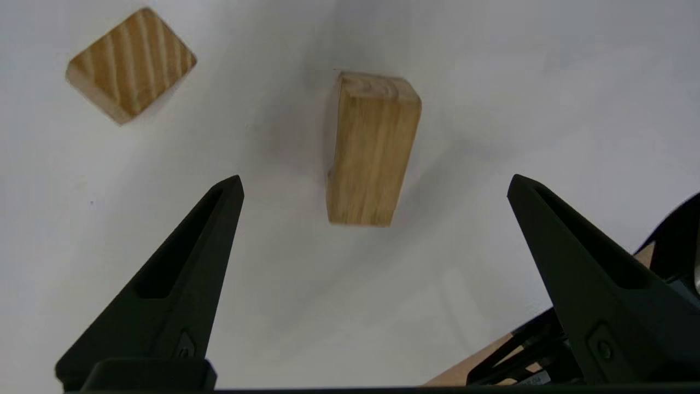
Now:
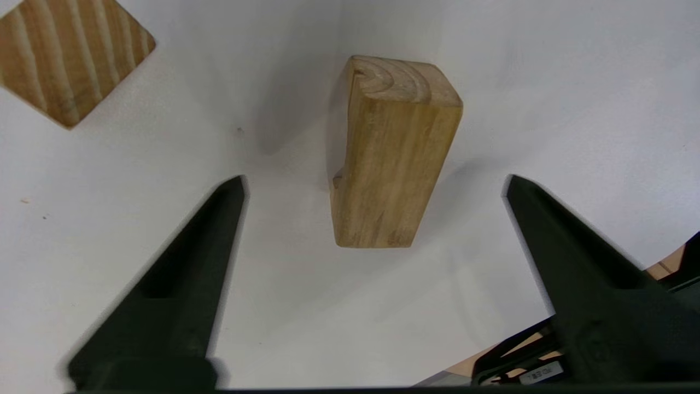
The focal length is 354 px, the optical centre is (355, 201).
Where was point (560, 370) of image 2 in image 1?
[548, 379]
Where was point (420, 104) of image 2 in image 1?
[389, 102]
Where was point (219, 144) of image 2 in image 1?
[237, 140]
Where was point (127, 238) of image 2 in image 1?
[155, 223]
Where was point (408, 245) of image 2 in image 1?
[388, 223]
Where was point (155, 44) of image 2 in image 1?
[196, 61]
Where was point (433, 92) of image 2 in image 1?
[400, 94]
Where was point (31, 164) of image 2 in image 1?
[90, 154]
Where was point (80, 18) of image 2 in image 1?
[148, 41]
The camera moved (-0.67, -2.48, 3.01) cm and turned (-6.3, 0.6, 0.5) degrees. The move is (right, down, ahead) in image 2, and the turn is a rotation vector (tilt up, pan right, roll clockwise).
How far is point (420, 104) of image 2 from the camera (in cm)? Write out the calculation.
Same point in image 1: (389, 102)
Lens distortion: small
Corrected for the turn = (389, 102) rotated by (6.3, -0.6, -0.5) degrees = (385, 58)
Parallax in y = 58 - 104 = -46 px
Pixels from centre = 58 - 201 = -143 px
Depth = (focal length * move down - pixels from centre * move ahead) / parallax = (354 * (-2.48) - (-143) * 3.01) / (-46) = (-877.92 - (-430.43)) / (-46) = -447.49 / (-46) = 9.7 cm
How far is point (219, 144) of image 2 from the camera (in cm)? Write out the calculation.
Same point in image 1: (237, 140)
Lens distortion: small
Corrected for the turn = (237, 140) rotated by (6.3, -0.6, -0.5) degrees = (229, 100)
Parallax in y = 100 - 144 = -44 px
Pixels from centre = 100 - 201 = -101 px
Depth = (focal length * move down - pixels from centre * move ahead) / parallax = (354 * (-2.48) - (-101) * 3.01) / (-44) = (-877.92 - (-304.01)) / (-44) = -573.91 / (-44) = 13.0 cm
